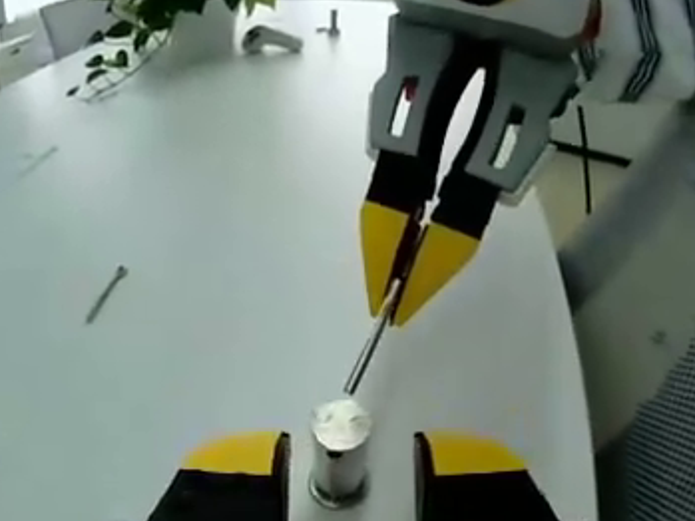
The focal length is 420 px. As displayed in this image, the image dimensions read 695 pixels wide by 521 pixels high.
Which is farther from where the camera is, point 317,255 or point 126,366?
point 317,255

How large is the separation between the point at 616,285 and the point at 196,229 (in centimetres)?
31.6

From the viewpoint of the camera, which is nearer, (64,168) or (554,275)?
(554,275)

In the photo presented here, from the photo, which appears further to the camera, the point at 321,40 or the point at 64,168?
the point at 321,40

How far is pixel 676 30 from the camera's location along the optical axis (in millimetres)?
149

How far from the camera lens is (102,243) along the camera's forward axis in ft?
0.968

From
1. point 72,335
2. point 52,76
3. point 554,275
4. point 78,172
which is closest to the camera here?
point 72,335

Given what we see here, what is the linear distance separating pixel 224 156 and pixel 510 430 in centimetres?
35.5

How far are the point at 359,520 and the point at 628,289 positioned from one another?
0.228 metres

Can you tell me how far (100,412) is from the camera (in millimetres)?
188

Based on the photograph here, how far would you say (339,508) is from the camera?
163 mm

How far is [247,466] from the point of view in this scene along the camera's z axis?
8.7 centimetres

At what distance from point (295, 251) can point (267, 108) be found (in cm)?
29.3

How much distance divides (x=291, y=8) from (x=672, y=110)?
1.431 m

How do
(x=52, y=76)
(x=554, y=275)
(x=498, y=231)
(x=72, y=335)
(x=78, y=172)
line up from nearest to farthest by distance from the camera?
(x=72, y=335) < (x=554, y=275) < (x=498, y=231) < (x=78, y=172) < (x=52, y=76)

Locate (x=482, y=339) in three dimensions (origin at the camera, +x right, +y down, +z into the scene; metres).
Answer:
(0.080, 0.047, 0.237)

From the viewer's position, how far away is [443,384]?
0.703 ft

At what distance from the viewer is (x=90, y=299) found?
0.818 ft

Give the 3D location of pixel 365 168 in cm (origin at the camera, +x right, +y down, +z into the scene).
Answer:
(1.7, -8.7, 38.9)

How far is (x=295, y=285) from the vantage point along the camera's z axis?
26.8 centimetres

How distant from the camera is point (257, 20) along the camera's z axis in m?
1.075

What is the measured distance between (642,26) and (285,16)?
1214 mm

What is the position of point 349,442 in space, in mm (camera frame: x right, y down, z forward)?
(1, 57, 124)
